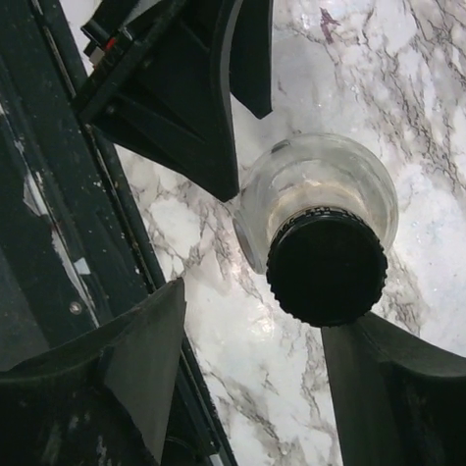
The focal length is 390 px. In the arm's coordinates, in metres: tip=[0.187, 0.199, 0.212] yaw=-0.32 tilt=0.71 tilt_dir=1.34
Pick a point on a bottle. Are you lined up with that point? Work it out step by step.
Bottle: pixel (316, 220)
Spot straight below the gripper: (278, 224)
Error right in the picture ~ 0.023 m
Error up in the picture ~ 0.032 m
Picture right, in the arm's axes = (cos(yaw), sin(yaw)) = (cos(-0.32), sin(-0.32)) = (0.949, -0.315)
Picture up, in the arm's axes = (-sin(yaw), cos(yaw)) = (0.315, 0.949)
Move = error right * picture right + error up * picture up = 0.023 * (0.949, -0.315) + 0.032 * (0.315, 0.949) = (0.032, 0.023) m
New position = tip + move = (0.187, 0.199) + (0.032, 0.023) = (0.219, 0.222) m
Distance to move = sqrt(0.032**2 + 0.023**2) = 0.039 m
Lined up (within 0.02 m)? 0.039 >= 0.02, so no
